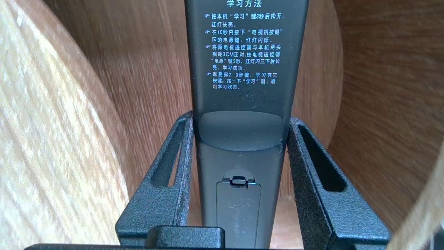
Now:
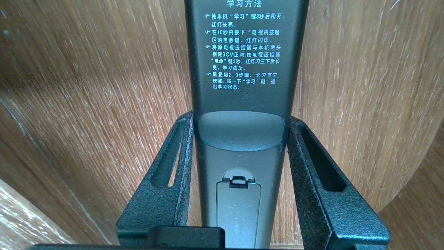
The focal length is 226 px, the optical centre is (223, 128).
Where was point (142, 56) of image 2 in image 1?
[149, 37]
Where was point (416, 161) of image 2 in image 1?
[335, 114]
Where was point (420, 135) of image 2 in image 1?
[333, 93]
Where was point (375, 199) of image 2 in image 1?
hidden
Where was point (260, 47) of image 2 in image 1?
moved
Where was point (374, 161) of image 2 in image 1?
[309, 116]
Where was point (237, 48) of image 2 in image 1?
moved
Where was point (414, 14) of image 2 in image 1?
[311, 15]
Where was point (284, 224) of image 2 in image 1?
hidden
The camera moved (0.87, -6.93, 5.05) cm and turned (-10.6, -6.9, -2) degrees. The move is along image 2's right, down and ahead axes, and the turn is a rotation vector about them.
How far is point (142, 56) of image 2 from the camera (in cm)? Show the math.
In image 1: (149, 37)
Lens distortion: small
With the camera's turn undone = (149, 37) rotated by (10.6, 6.9, 2) degrees = (177, -14)
Parallax in y = -14 - 56 = -70 px
Pixels from centre = -14 - 128 = -142 px
Depth = (focal length * move down - pixels from centre * move ahead) / parallax = (226 * (-6.93) - (-142) * 5.05) / (-70) = (-1566.18 - (-717.1)) / (-70) = -849.08 / (-70) = 12.1 cm
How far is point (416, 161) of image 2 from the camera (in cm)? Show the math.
In image 1: (335, 114)
Lens distortion: small
With the camera's turn undone = (335, 114) rotated by (10.6, 6.9, 2) degrees = (376, 73)
Parallax in y = 73 - 161 = -88 px
Pixels from centre = 73 - 128 = -55 px
Depth = (focal length * move down - pixels from centre * move ahead) / parallax = (226 * (-6.93) - (-55) * 5.05) / (-88) = (-1566.18 - (-277.75)) / (-88) = -1288.43 / (-88) = 14.6 cm
